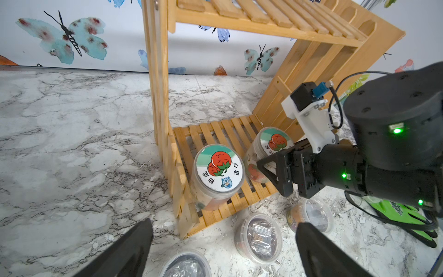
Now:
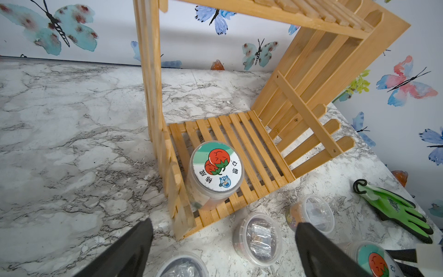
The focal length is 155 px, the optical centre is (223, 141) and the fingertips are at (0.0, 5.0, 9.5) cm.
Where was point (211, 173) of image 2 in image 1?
[213, 175]
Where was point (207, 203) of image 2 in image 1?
[210, 204]
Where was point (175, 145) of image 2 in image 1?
[180, 148]
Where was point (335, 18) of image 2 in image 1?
[328, 30]
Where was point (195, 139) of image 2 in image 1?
[198, 142]
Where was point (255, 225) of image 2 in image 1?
[256, 225]
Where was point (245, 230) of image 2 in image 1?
[246, 230]
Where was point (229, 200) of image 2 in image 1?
[231, 200]
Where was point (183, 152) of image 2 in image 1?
[187, 155]
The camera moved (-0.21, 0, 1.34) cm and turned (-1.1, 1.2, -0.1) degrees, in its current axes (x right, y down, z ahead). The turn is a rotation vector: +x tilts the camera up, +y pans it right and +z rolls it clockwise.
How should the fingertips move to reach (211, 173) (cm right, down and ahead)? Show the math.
Match in image 1: (213, 175)
Lens distortion: small
With the camera's turn undone = (213, 175) rotated by (1.1, -1.2, 0.1) degrees = (210, 172)
Parallax in x = 210 - 211 = -1 px, too small to triangulate
Depth ≈ 21.7 cm
Right of the camera ≈ -1.7 cm
Down from the camera ≈ 4.3 cm
From the fingertips = (right, down, depth) - fingertips = (-1.7, 4.3, 21.7) - (0.0, 5.0, 9.5) = (-1.7, -0.7, 12.2) cm
Would closing now pinch that exact spot? no
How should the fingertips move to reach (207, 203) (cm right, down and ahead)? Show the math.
Match in image 1: (210, 204)
Lens distortion: small
With the camera's turn undone = (210, 204) rotated by (1.1, -1.2, 0.1) degrees = (207, 201)
Parallax in y = 201 - 203 = -2 px, too small to triangulate
Depth ≈ 23.3 cm
Right of the camera ≈ -2.4 cm
Down from the camera ≈ 8.8 cm
From the fingertips = (right, down, depth) - fingertips = (-2.4, 8.8, 23.3) - (0.0, 5.0, 9.5) = (-2.4, 3.8, 13.8) cm
Would closing now pinch that exact spot? no
